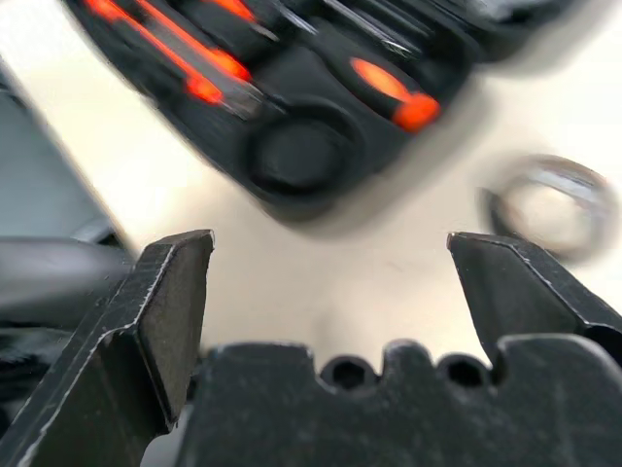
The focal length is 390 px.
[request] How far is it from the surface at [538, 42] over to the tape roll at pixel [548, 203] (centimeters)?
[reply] 9.8 centimeters
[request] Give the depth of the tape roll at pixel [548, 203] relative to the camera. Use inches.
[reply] 6.9 inches
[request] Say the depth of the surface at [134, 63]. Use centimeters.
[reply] 20.4 centimeters
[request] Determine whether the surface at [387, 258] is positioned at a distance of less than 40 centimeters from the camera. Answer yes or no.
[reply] yes
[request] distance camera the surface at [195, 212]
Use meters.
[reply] 0.191 meters
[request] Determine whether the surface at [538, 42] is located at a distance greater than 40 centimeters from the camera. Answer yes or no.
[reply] no
